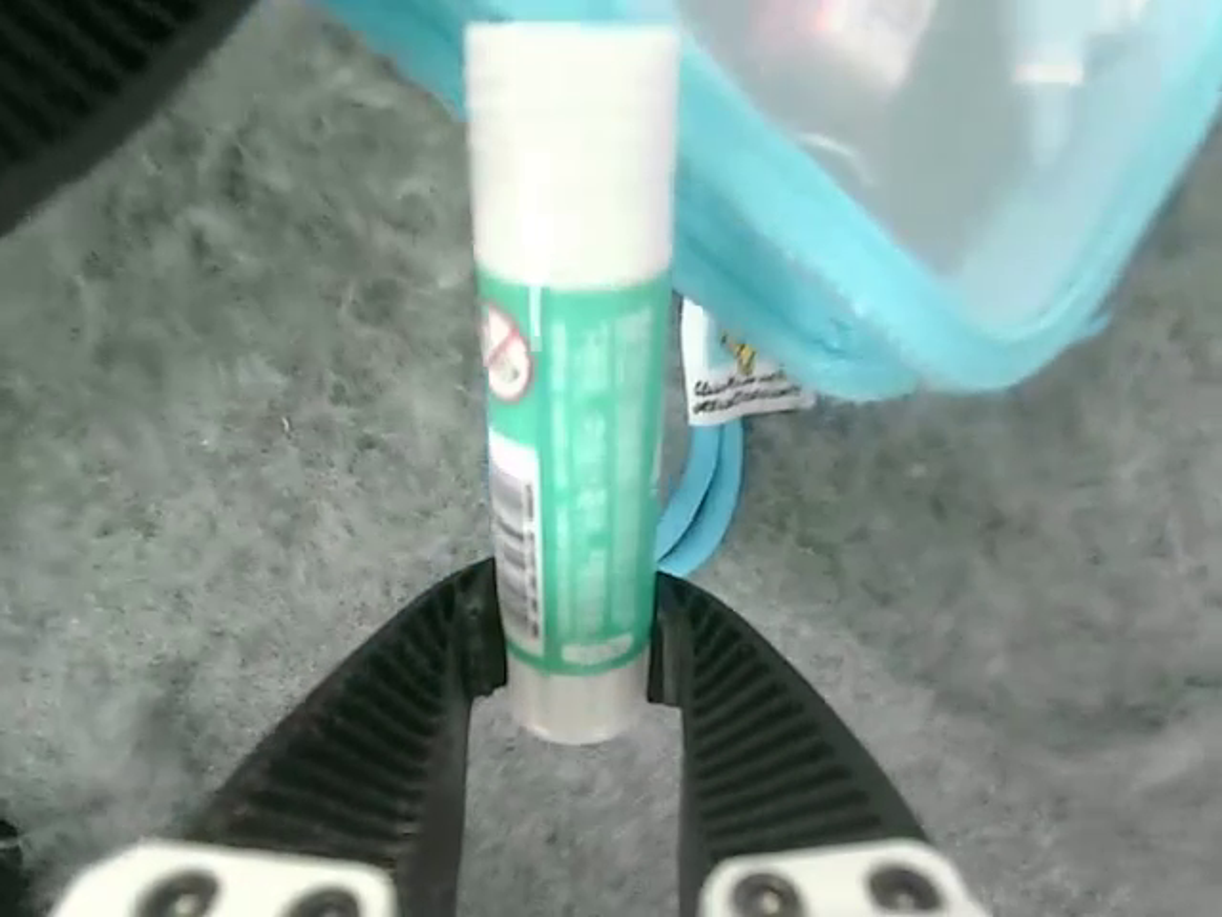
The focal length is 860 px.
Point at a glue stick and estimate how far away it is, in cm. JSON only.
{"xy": [569, 104], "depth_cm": 8.4}
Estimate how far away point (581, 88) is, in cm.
8.3
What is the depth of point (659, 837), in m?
0.20
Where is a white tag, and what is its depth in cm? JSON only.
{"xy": [732, 383], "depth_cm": 17.4}
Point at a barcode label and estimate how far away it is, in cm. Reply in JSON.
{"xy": [510, 469], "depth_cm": 10.3}
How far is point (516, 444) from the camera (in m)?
0.10
